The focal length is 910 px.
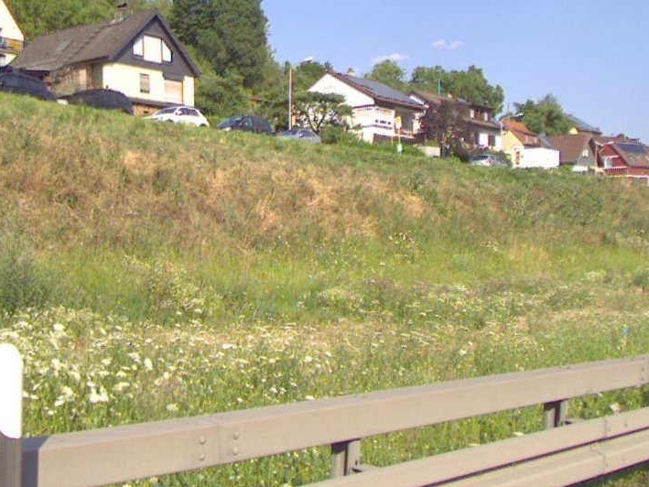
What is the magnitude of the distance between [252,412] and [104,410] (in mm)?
1382

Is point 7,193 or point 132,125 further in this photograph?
point 132,125

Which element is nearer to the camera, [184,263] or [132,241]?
[184,263]

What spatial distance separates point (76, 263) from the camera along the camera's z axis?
16343 millimetres

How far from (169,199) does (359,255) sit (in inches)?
267

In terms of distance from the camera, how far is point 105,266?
687 inches

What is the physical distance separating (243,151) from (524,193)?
19072 millimetres

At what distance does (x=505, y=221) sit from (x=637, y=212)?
18.3 metres

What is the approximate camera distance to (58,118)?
2712 cm

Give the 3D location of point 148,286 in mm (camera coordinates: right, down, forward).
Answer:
(-3450, 831, 17665)

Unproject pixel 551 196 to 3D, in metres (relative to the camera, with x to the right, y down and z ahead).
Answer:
(11.91, -2.40, 52.41)

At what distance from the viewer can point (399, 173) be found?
138 ft

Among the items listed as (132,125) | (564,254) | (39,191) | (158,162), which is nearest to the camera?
(39,191)

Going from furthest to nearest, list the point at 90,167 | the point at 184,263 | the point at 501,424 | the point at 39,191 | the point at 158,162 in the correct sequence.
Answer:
the point at 158,162, the point at 90,167, the point at 39,191, the point at 184,263, the point at 501,424

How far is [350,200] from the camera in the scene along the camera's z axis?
35.1 m

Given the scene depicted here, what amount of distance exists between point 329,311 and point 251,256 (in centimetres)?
558

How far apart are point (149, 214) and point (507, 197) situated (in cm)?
2944

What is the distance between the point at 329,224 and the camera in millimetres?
31623

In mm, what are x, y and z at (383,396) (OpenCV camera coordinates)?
(516, 1329, 8407)

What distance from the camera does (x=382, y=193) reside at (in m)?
39.0

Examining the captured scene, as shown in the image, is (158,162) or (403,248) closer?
(158,162)

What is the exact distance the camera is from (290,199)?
3118 centimetres

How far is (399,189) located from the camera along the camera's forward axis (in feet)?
137
